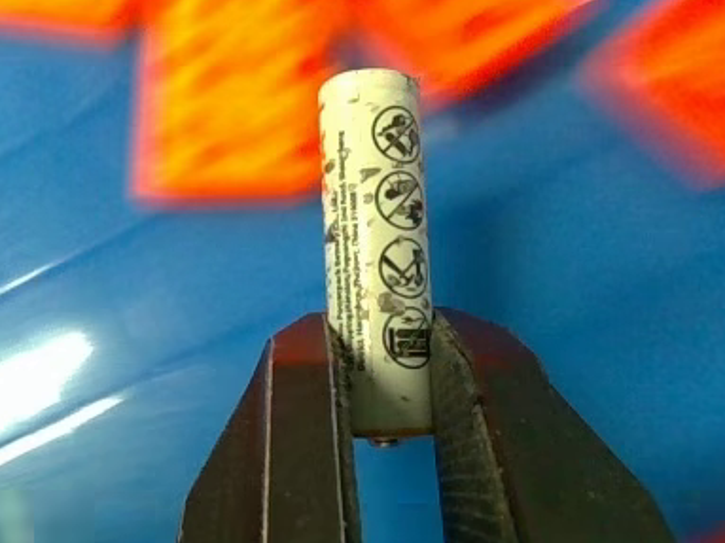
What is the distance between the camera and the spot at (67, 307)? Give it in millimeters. ~132 millimeters
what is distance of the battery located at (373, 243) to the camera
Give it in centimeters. ~9.6 centimeters
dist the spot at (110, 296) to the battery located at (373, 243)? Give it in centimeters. ~6.0 centimeters
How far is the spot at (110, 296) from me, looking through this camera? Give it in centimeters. ~13.2 centimeters
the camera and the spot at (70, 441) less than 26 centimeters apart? yes
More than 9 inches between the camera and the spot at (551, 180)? no
